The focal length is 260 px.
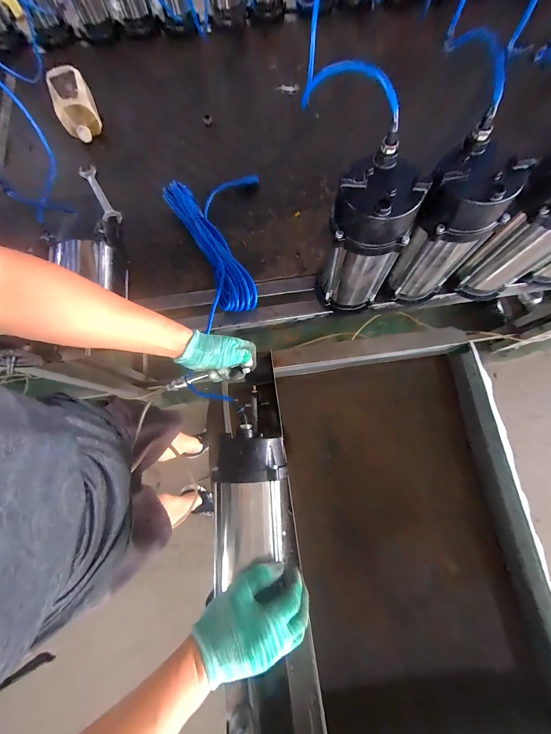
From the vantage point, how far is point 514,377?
1.323 metres

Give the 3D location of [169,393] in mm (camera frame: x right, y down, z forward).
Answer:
(-533, 136, 1303)

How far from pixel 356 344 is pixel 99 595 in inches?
25.22

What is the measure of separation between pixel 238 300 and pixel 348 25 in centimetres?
109.6

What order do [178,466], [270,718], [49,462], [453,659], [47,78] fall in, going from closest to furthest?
1. [49,462]
2. [270,718]
3. [453,659]
4. [47,78]
5. [178,466]

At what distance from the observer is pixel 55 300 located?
300 millimetres

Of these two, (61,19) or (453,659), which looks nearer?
(453,659)

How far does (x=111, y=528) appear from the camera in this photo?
364 mm

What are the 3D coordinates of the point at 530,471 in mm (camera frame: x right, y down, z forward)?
(1137, 465, 1154)

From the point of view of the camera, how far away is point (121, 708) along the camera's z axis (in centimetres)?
27.1

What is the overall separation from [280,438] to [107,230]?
0.561 m

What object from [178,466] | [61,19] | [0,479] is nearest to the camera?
[0,479]

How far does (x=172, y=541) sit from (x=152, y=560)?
0.096 metres

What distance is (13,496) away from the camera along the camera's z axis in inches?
8.88

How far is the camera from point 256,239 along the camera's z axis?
0.651 m

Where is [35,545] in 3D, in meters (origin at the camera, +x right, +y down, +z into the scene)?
(-0.227, 0.168, 0.244)

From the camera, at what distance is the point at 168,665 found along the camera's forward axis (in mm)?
295

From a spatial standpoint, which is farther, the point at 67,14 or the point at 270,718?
the point at 67,14

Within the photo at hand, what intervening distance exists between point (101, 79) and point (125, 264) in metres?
0.805

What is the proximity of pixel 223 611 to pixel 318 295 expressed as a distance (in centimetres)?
55.6

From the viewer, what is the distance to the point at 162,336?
1.282 ft

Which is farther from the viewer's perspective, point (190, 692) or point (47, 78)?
point (47, 78)

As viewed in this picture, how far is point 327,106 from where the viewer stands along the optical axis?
29.55 inches
